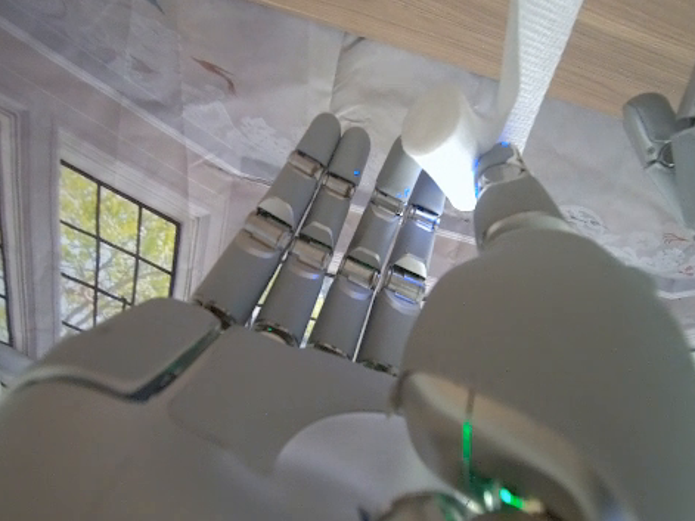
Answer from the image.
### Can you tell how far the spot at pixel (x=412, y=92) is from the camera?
453 mm

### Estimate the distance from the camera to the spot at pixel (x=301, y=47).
431 mm

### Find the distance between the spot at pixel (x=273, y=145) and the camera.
445 mm

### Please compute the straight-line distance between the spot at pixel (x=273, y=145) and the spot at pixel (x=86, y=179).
253 mm

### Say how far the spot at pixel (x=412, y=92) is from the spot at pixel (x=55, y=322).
612 mm

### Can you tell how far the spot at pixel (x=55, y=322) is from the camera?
493 mm

